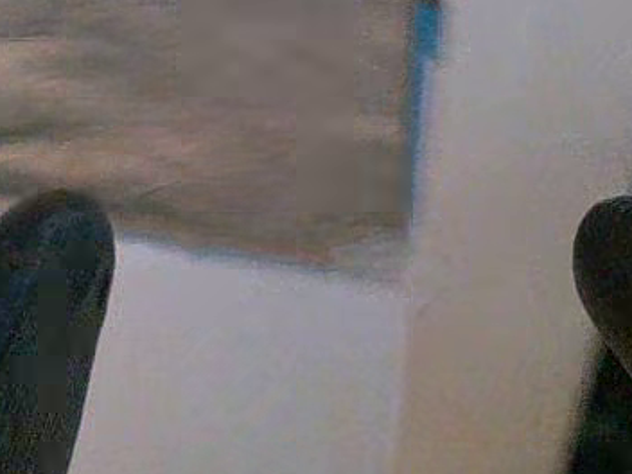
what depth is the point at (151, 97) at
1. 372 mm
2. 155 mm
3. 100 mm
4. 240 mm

1

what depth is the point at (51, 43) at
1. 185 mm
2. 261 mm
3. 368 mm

3

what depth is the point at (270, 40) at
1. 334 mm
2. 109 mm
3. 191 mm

1

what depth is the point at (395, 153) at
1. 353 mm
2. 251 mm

1

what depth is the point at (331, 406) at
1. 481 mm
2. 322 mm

1

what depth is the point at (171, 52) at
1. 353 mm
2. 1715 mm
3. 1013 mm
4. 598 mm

1

